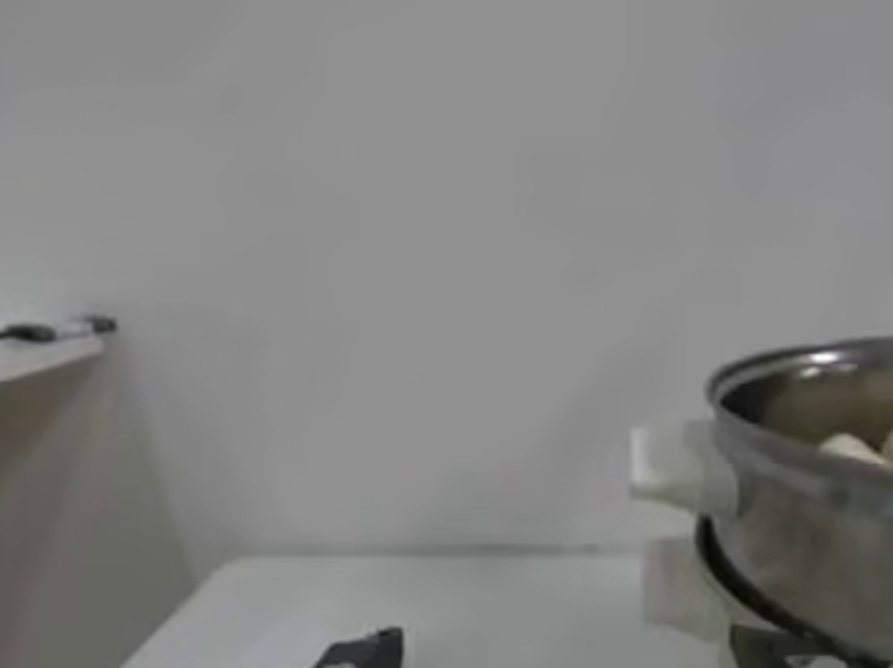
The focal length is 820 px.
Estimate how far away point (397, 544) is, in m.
0.745
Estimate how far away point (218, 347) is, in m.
0.706
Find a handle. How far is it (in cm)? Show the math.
Pixel: (682, 474)
Endpoints: (632, 467), (732, 467)
Size in the image = 732 - 632 = 100 px
Actual size ~ 4.2 cm
Depth = focal length * actual size / size in the image = 820 * 4.2 / 100 = 34.4 cm
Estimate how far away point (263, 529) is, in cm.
74.9
